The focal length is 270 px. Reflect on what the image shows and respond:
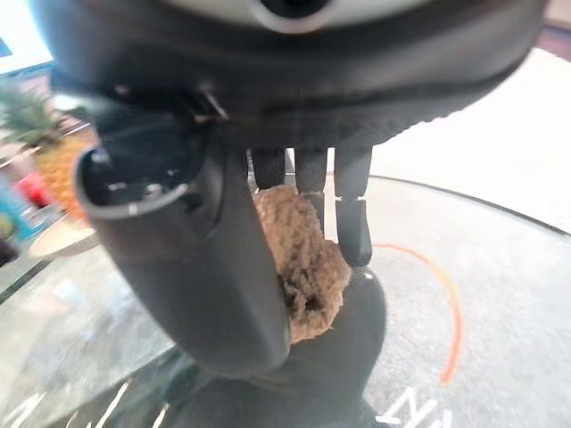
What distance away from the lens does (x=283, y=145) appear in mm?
66

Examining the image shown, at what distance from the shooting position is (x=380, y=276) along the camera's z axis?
0.595 feet

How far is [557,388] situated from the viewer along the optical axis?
0.103 metres

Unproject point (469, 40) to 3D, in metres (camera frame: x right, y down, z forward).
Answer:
(0.029, -0.029, 0.042)

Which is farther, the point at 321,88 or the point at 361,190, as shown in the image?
the point at 361,190

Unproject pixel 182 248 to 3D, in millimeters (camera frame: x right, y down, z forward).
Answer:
(-20, 5, 53)

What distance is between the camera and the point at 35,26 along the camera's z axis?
0.131ft

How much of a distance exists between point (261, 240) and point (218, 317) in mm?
22

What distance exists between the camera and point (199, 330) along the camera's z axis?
6.7cm

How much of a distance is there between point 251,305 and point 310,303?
0.096 ft

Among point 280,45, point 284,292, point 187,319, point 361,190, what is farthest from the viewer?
point 361,190

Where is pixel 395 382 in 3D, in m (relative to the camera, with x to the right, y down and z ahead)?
(0.053, 0.076, 0.128)

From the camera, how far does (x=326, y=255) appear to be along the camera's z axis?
10.5 cm

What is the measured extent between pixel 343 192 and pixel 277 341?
6.6cm

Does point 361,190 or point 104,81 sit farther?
point 361,190

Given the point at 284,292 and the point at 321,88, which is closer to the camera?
the point at 321,88

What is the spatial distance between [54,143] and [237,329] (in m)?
0.410

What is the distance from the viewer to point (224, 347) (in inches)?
2.85

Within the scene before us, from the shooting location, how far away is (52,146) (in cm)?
33.7

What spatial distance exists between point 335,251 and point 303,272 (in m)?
0.020

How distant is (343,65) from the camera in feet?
0.146

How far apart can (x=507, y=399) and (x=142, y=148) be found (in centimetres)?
15.5

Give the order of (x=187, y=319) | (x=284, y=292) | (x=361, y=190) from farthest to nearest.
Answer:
(x=361, y=190) → (x=284, y=292) → (x=187, y=319)
